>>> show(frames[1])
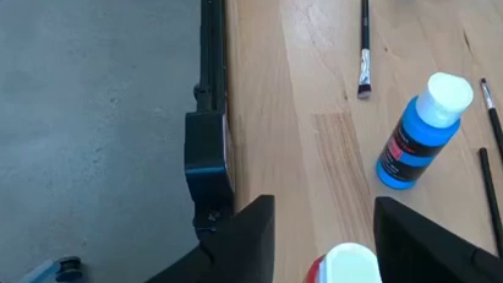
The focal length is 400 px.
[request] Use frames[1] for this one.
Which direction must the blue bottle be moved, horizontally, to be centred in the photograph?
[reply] left
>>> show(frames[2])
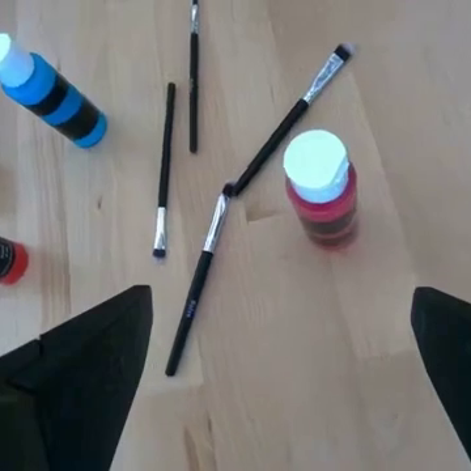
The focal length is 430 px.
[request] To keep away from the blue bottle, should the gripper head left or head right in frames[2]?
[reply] right
